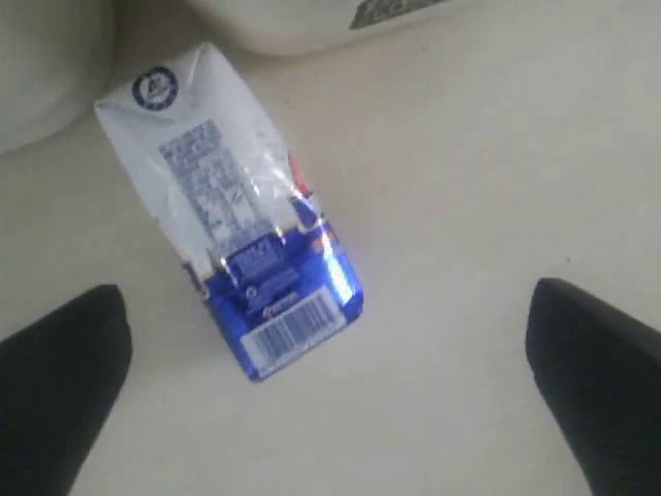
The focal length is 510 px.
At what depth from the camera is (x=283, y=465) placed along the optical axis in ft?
0.692

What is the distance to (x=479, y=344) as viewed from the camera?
221mm

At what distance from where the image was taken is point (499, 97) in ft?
0.745

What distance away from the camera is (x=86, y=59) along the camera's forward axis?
17.1 cm

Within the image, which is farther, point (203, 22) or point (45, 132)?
point (203, 22)

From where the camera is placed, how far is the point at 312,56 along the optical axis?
21.9cm

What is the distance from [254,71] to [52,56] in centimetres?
8.7

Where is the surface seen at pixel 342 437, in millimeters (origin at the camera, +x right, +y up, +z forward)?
(6, -89, 214)

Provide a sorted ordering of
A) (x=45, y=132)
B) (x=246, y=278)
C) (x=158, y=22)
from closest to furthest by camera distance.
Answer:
(x=246, y=278)
(x=45, y=132)
(x=158, y=22)

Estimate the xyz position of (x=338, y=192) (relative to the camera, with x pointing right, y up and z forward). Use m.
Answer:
(0.004, 0.014, 0.219)

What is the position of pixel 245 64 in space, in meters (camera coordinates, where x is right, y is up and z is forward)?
(-0.035, 0.068, 0.217)

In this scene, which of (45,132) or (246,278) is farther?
(45,132)

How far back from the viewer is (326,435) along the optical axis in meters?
0.213

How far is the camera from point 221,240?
6.27 inches

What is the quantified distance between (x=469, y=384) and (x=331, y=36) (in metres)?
0.154

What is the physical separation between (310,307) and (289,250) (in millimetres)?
20

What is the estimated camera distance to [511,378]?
0.726 feet

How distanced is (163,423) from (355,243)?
107 mm

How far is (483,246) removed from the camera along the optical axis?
223mm

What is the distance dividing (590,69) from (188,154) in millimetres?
184

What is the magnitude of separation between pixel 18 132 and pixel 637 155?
0.251 m

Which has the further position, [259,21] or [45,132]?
[45,132]

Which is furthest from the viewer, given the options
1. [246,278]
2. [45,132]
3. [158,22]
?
[158,22]
